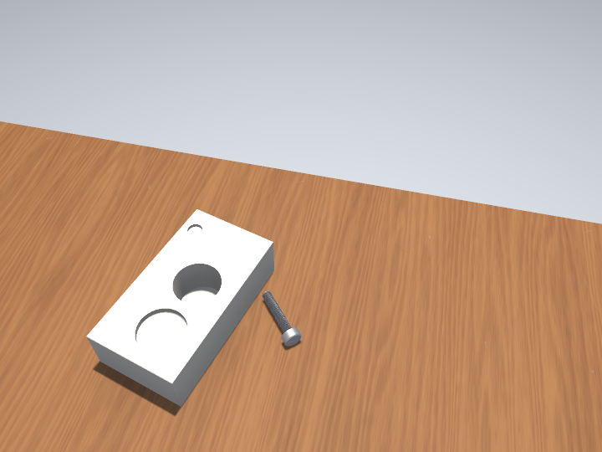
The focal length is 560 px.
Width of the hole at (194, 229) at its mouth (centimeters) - 1.3 cm
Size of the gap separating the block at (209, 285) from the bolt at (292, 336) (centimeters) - 0.7 cm
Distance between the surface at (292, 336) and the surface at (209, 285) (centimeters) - 8.7 cm
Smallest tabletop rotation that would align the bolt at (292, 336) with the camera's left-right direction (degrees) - 61 degrees
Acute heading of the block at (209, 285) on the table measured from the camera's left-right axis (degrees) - 62 degrees
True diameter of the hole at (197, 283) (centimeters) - 3.9 cm
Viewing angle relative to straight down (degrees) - 40 degrees
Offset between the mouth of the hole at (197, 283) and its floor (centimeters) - 3.4 cm
